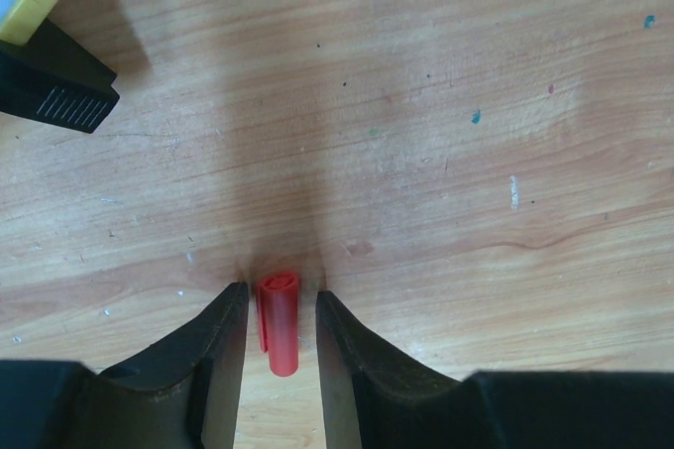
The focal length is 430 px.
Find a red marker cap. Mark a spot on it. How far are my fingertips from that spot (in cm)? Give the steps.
Where the fingertips would meet: pixel (280, 295), depth ~ 14.9 cm
Red marker cap: pixel (280, 332), depth ~ 14.9 cm
Ahead = object depth - fingertip depth = 14.9 - 14.9 = 0.0 cm
Right of the fingertips ~ 0.0 cm
Down from the fingertips ~ 1.3 cm
Straight-line distance = sqrt(ahead**2 + right**2 + down**2) = sqrt(0.0**2 + 0.0**2 + 1.3**2) = 1.3 cm
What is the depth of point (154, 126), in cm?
12.1
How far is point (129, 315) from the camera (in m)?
0.156
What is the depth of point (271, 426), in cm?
18.8
